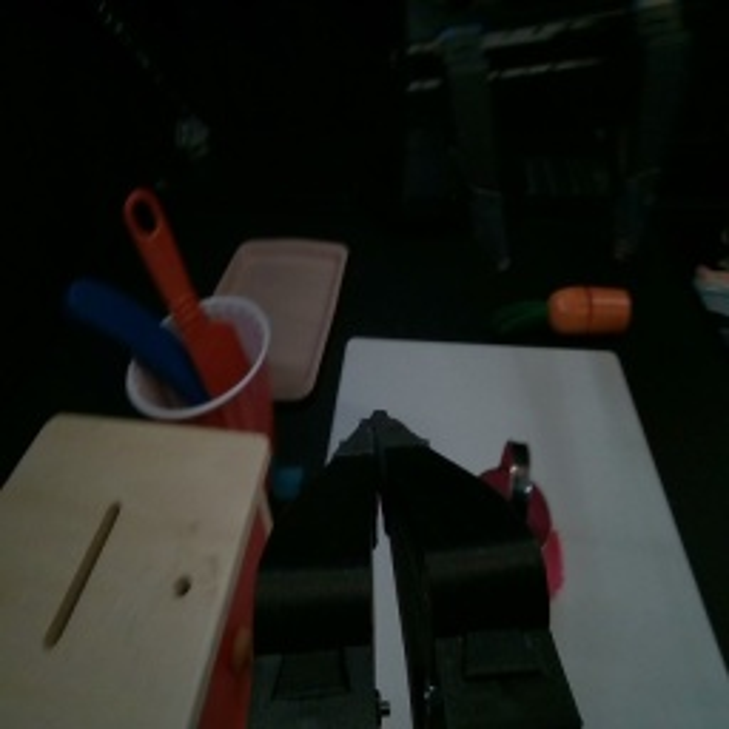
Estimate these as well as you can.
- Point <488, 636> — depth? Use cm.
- Depth: 7.2 cm.
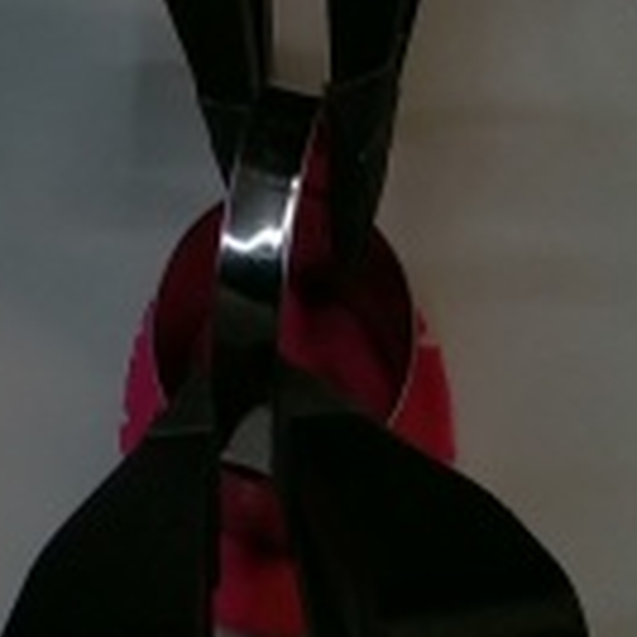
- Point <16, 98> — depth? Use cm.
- Depth: 20.2 cm.
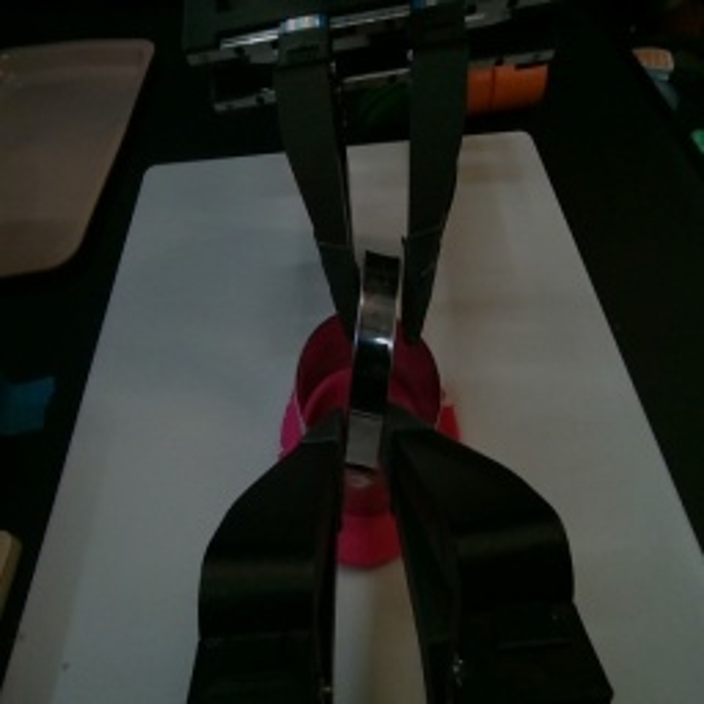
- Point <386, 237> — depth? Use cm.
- Depth: 25.9 cm.
